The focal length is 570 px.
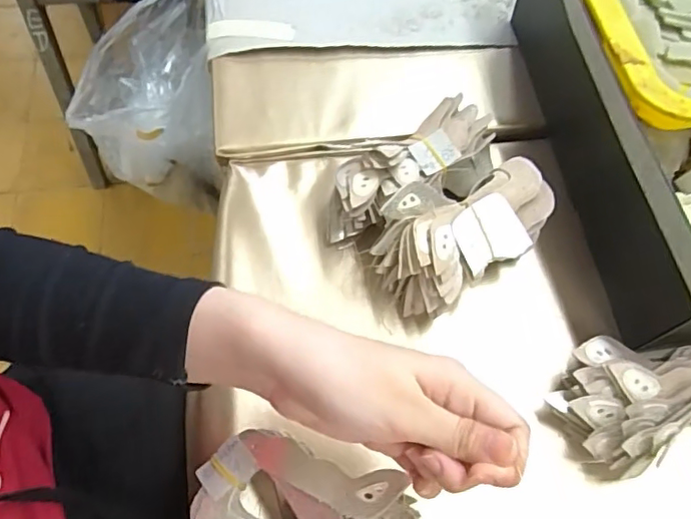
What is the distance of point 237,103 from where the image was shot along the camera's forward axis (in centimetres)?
49.3

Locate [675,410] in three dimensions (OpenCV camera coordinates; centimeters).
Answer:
(20.5, 9.4, 35.6)

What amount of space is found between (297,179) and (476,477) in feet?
0.943

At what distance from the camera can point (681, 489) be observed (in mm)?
373

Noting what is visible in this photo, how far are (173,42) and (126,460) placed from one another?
0.437m

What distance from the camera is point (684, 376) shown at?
360 millimetres

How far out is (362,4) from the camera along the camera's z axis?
1.768ft

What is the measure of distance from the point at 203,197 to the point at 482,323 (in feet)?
1.441

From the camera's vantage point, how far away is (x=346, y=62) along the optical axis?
50.9cm

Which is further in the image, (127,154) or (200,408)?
(127,154)

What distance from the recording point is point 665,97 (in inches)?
14.05

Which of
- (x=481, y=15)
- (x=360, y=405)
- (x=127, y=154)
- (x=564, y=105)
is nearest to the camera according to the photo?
(x=360, y=405)

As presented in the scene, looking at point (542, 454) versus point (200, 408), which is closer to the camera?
point (542, 454)

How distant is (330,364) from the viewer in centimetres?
26.6

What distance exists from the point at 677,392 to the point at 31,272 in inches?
15.65

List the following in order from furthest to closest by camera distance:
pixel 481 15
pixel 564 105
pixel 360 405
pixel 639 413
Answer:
pixel 481 15, pixel 564 105, pixel 639 413, pixel 360 405

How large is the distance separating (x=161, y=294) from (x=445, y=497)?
230 millimetres

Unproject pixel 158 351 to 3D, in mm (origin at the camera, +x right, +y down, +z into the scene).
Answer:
(-99, 49, 303)

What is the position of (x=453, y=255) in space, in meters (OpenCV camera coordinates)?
(0.073, -0.002, 0.386)

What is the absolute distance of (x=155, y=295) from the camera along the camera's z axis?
309mm

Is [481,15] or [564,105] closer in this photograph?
[564,105]

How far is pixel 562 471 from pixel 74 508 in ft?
1.142

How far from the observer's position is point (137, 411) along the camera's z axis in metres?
0.450
